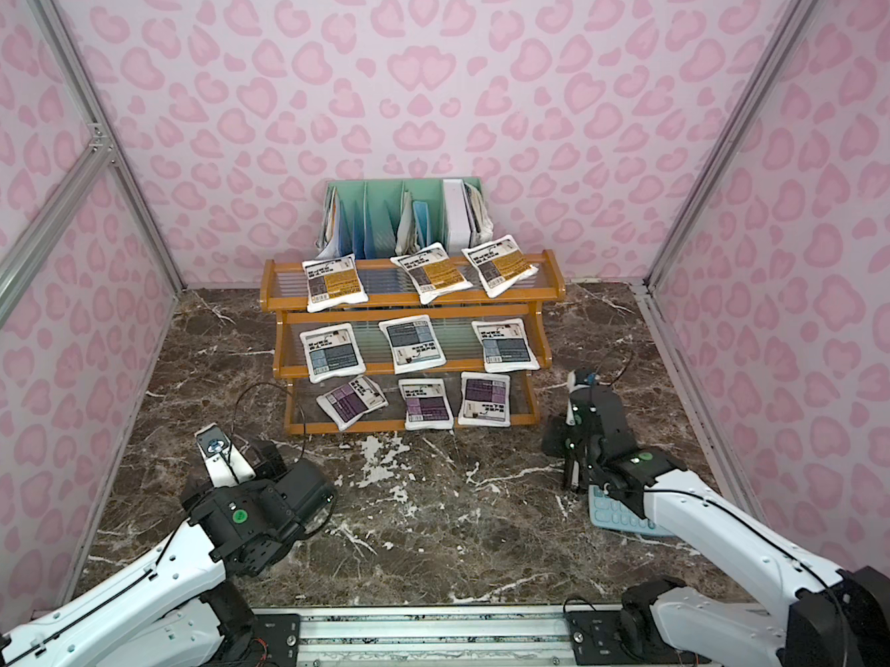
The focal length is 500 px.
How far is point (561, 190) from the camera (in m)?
1.084
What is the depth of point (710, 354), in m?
1.072
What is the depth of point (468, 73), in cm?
90.7
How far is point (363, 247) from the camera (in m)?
0.993
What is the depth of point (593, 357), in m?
1.097
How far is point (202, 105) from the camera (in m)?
0.938
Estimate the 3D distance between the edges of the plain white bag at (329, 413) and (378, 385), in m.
0.114
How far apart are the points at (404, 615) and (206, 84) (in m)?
0.972
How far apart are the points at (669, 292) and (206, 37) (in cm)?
114.6
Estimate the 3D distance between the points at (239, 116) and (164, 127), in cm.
15.0
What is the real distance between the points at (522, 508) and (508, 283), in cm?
40.3
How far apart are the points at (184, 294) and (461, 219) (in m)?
0.729
